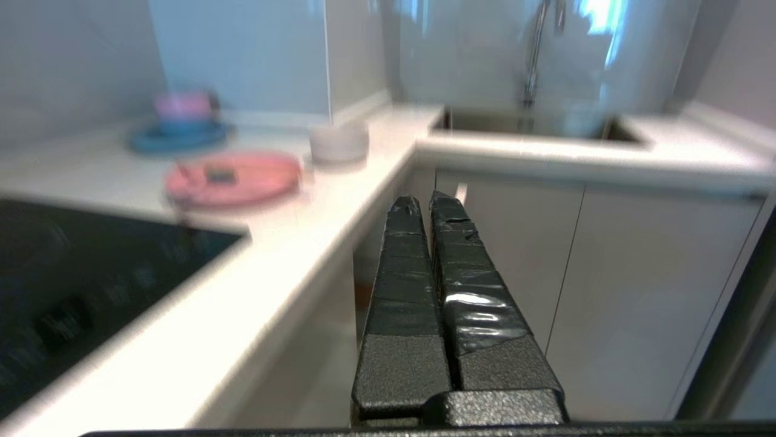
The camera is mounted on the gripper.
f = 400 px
object width the white bowl at (337, 141) (m) = 0.06
the white bowl at (337, 141) maximum length (m) = 0.10
